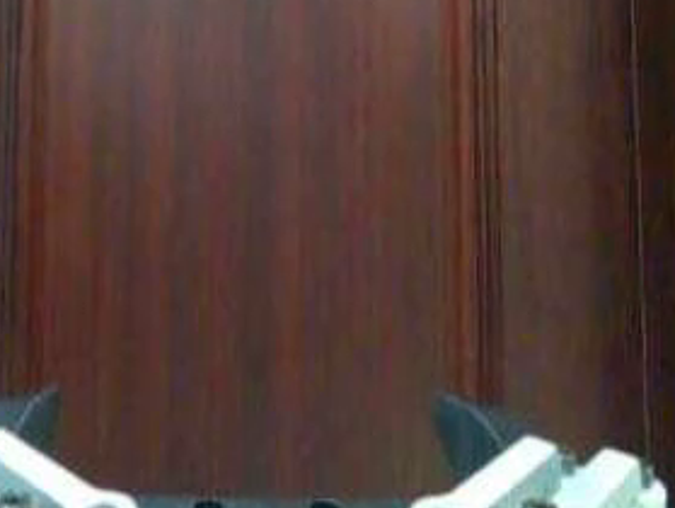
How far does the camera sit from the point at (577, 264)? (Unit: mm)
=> 701
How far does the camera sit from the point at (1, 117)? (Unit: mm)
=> 664
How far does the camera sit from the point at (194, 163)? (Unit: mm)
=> 682
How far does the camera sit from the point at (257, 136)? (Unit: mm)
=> 686
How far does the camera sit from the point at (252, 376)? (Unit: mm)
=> 685
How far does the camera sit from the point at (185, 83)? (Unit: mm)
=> 681
